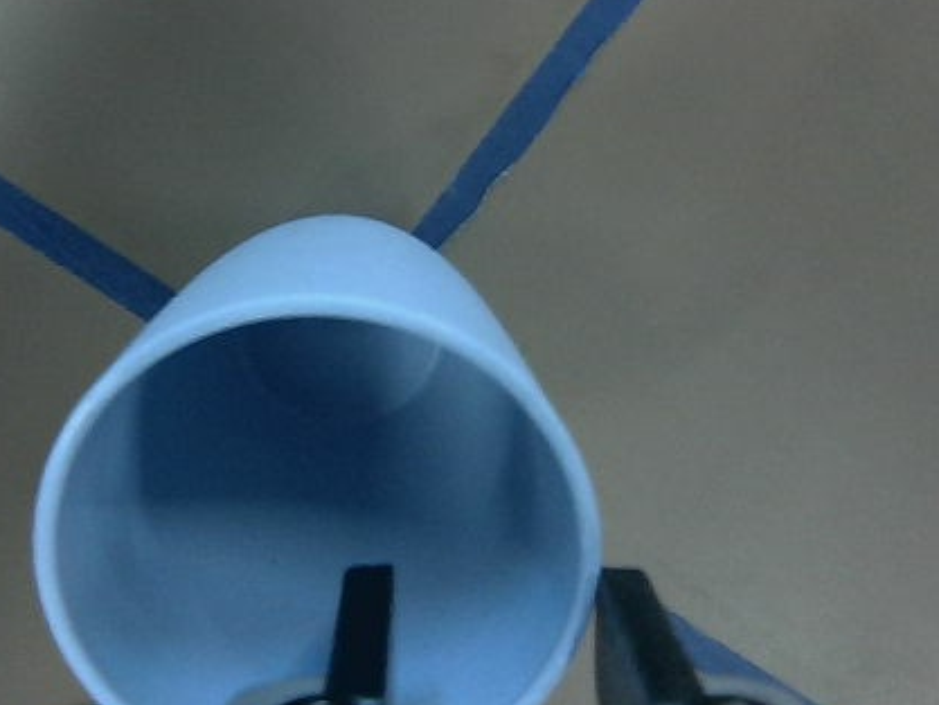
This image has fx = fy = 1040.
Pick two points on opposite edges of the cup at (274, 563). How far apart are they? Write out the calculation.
True size ≈ 7.2 cm
Opposite edges: (98, 697), (530, 372)
Size in pixels = sqrt((530 - 98)^2 + (697 - 372)^2) = 541 px
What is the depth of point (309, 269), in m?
0.163
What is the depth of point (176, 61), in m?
0.230
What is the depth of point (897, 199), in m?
0.255
